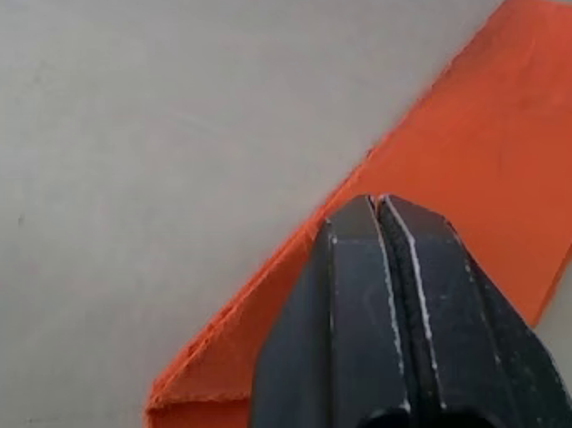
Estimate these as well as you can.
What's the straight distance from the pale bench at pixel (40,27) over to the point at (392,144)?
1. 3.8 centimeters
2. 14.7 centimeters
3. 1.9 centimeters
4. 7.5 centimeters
4
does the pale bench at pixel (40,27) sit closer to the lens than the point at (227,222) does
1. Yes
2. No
2
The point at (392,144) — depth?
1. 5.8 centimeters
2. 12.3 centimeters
2
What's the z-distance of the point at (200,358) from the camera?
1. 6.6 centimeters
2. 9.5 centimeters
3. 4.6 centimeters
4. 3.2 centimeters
2
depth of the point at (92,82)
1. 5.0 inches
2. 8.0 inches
1
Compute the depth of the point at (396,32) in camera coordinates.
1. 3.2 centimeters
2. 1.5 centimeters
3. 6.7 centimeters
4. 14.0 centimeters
4
